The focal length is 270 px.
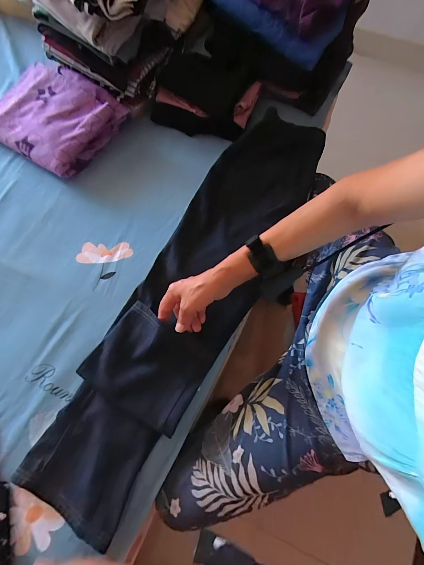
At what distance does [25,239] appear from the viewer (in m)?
0.600

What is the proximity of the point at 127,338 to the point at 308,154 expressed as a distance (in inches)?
22.21

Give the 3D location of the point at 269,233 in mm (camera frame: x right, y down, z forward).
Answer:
(84, -69, 368)

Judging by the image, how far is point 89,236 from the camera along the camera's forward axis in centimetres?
59.6

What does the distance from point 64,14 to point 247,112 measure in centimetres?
39.9

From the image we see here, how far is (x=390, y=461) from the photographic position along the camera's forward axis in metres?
0.229

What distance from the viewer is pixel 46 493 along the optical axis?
1.425 ft

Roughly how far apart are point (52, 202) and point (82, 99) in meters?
0.255

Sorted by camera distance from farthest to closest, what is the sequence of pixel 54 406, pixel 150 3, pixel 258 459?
pixel 150 3 → pixel 54 406 → pixel 258 459

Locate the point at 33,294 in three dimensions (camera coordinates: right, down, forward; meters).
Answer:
(-0.340, 0.023, 0.552)

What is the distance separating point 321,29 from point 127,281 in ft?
2.248

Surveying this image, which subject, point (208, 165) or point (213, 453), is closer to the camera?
point (213, 453)

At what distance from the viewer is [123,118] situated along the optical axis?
2.233 feet

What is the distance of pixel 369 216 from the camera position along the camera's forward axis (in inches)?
12.11

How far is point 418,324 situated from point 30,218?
2.346 ft

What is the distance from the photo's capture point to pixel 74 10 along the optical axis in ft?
1.704

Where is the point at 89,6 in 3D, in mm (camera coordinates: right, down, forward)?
(-218, -502, 501)

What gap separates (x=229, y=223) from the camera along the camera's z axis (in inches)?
21.71

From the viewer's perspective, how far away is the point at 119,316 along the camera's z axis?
1.700 feet

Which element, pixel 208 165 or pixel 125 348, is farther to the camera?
pixel 208 165

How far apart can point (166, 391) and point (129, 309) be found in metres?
0.163

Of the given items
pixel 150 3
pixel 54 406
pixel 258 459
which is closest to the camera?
pixel 258 459

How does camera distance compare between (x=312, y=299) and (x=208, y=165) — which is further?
(x=208, y=165)
